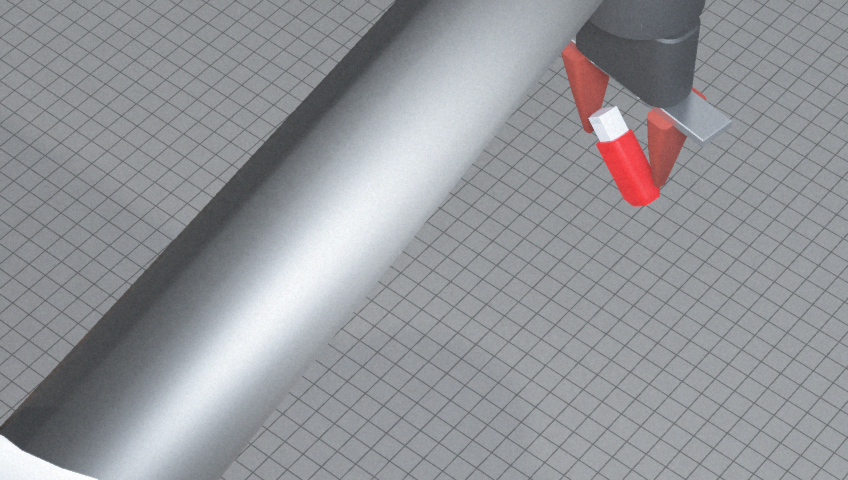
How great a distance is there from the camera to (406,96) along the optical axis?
0.896m

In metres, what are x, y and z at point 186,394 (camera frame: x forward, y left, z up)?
(0.771, 0.077, -0.050)

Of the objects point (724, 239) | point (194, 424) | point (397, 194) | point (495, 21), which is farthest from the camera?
point (724, 239)

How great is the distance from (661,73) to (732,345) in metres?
1.121

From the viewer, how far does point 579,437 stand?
7.339ft

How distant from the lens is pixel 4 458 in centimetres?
72.4

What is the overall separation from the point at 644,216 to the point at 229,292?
1633 mm

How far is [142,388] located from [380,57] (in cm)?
20.1

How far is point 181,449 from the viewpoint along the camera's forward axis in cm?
76.4

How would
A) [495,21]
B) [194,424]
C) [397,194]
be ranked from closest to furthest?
[194,424] → [397,194] → [495,21]

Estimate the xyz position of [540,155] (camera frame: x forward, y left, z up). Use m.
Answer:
(2.462, -0.120, 0.087)

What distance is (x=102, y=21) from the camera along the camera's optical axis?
258.4cm

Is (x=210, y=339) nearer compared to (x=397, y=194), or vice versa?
(x=210, y=339)

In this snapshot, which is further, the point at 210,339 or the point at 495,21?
the point at 495,21

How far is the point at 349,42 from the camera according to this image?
2.565 m

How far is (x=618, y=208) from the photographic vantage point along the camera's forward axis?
2.417m

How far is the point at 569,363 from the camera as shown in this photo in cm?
229.2

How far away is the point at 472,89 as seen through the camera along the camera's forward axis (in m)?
0.920

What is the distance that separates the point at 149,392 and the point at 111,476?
0.118ft

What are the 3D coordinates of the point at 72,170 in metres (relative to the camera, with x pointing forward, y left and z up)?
(2.447, 0.360, 0.071)

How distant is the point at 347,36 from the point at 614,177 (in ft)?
4.209

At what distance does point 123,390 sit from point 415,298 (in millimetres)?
1583
